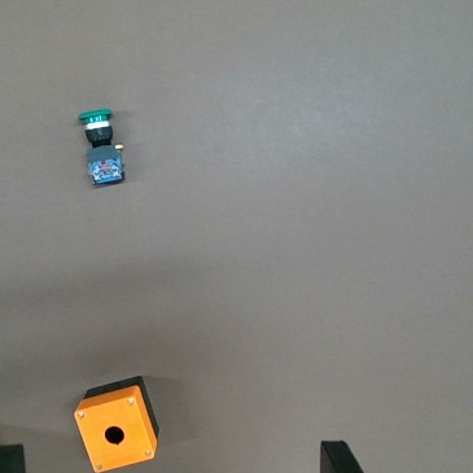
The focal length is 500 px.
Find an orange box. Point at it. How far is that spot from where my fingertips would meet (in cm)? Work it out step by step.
Where the fingertips would meet: pixel (173, 451), depth ≈ 16.4 cm
Orange box: pixel (115, 416), depth ≈ 55.7 cm
Ahead = object depth - fingertip depth = 55.7 - 16.4 = 39.3 cm
Right of the fingertips ≈ -9.0 cm
Down from the fingertips ≈ 10.4 cm
Distance = √(ahead² + right² + down²) = √(39.3² + (-9.0)² + 10.4²) = 41.6 cm
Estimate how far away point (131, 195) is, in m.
0.579
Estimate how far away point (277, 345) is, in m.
0.610
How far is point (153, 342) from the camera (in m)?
0.609
